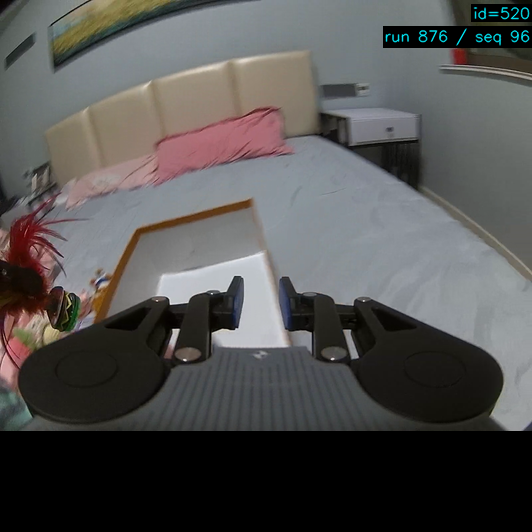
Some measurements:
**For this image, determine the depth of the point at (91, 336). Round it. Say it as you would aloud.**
Five centimetres

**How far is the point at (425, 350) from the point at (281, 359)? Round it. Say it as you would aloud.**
Four centimetres

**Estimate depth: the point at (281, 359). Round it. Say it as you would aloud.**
Six centimetres

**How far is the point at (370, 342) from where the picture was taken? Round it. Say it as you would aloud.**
Seven centimetres

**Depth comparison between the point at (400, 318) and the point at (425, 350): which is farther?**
The point at (400, 318)

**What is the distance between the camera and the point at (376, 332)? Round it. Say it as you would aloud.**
Seven centimetres

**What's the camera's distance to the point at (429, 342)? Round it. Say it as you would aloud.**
Six centimetres

